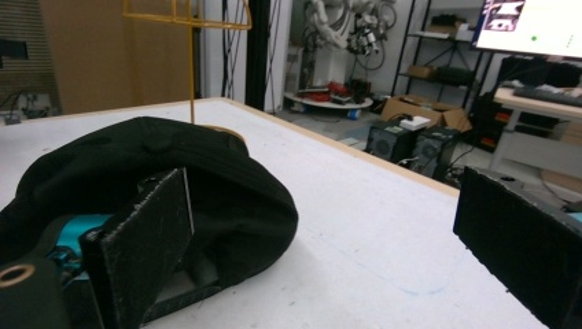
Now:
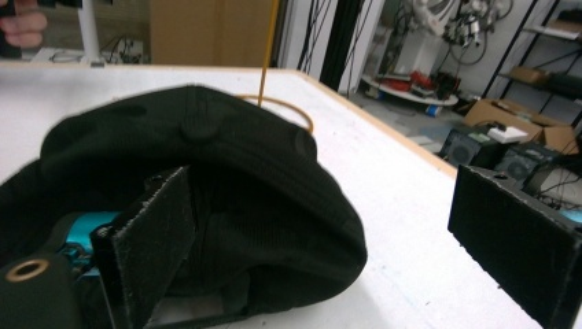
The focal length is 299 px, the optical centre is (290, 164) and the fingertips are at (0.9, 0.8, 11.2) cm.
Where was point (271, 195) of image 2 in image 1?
[219, 182]
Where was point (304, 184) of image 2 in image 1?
[241, 170]
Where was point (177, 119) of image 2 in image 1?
[139, 140]
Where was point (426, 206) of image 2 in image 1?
[348, 185]
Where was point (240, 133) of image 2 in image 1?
[188, 142]
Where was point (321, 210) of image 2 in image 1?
[258, 186]
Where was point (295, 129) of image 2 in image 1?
[227, 135]
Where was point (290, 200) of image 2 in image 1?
[233, 183]
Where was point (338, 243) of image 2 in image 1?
[275, 209]
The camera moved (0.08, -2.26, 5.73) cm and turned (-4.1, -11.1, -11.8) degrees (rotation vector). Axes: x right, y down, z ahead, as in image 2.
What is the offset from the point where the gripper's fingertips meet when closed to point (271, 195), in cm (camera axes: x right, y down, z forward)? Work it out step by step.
In image 1: (219, 182)
Lens distortion: small
With the camera's turn undone = (219, 182) rotated by (4.1, 11.1, 11.8) degrees = (278, 152)
Parallax in y = 152 − 195 = -43 px
Pixels from centre = 152 − 164 = -12 px
Depth = (focal length × move down − pixels from centre × move ahead) ÷ parallax = (299 × (-2.26) − (-12) × 5.73) ÷ (-43) = (-675.74 − (-68.76)) ÷ (-43) = -606.98 ÷ (-43) = 14.1 cm
Right of the camera = (x − centre x) × depth ÷ focal length = (271 − 290) × 14.1 ÷ 299 = -0.9 cm
Down from the camera = (y − centre y) × depth ÷ focal length = (195 − 164) × 14.1 ÷ 299 = 1.5 cm
From the fingertips = (right, down, depth) − fingertips = (-0.9, 1.5, 14.1) − (0.9, 0.8, 11.2) = (-1.8, 0.7, 2.9) cm
Would closing now pinch that exact spot? no
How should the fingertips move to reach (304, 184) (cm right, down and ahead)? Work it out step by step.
In image 1: (241, 170)
Lens distortion: small
With the camera's turn undone = (241, 170) rotated by (4.1, 11.1, 11.8) degrees = (301, 145)
Parallax in y = 145 − 184 = -39 px
Pixels from centre = 145 − 164 = -19 px
Depth = (focal length × move down − pixels from centre × move ahead) ÷ parallax = (299 × (-2.26) − (-19) × 5.73) ÷ (-39) = (-675.74 − (-108.87)) ÷ (-39) = -566.87 ÷ (-39) = 14.5 cm
Right of the camera = (x − centre x) × depth ÷ focal length = (304 − 290) × 14.5 ÷ 299 = 0.7 cm
Down from the camera = (y − centre y) × depth ÷ focal length = (184 − 164) × 14.5 ÷ 299 = 1.0 cm
From the fingertips = (right, down, depth) − fingertips = (0.7, 1.0, 14.5) − (0.9, 0.8, 11.2) = (-0.2, 0.2, 3.3) cm
Would closing now pinch that exact spot? no
